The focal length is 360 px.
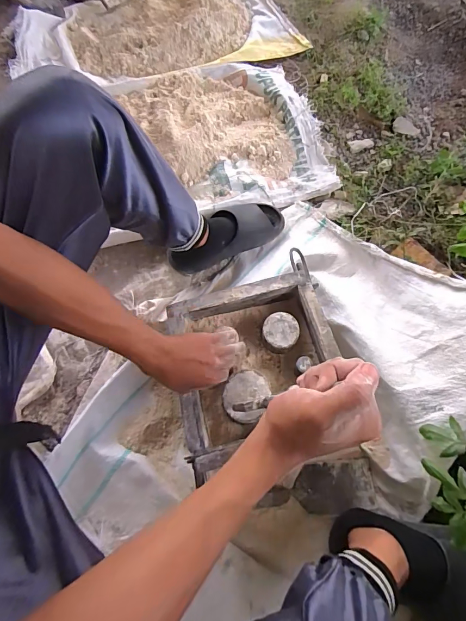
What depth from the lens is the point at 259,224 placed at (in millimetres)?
759

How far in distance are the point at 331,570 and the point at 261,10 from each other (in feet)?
4.52

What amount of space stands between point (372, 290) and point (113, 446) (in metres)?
0.52

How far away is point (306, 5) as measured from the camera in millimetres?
1053

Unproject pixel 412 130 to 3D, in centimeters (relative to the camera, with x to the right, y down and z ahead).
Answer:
(47.0, -47.6, 85.5)

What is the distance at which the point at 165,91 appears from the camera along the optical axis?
2.919 ft

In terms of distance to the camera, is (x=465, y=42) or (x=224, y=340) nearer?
(x=224, y=340)

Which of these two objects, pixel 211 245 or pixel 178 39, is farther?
pixel 178 39

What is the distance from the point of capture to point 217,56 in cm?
96.9

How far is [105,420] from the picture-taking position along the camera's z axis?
0.66 meters

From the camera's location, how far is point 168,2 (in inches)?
41.03

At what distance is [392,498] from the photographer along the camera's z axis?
62.6 centimetres

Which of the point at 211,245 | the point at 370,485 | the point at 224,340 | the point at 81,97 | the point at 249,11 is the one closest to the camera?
the point at 81,97

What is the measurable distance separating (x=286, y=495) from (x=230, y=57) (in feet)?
3.53

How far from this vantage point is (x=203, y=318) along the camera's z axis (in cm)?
65.0

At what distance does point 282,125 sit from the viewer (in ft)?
2.88

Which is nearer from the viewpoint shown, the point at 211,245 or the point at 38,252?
the point at 38,252

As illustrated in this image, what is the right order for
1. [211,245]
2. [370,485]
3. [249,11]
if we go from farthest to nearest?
[249,11] > [211,245] > [370,485]

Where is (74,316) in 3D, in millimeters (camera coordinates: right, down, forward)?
(-153, -1, 372)

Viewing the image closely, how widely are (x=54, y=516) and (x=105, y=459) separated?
265mm

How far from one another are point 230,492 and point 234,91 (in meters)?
0.96

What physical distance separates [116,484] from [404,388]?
475 millimetres

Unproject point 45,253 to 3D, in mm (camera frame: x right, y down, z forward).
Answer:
(-169, -57, 338)
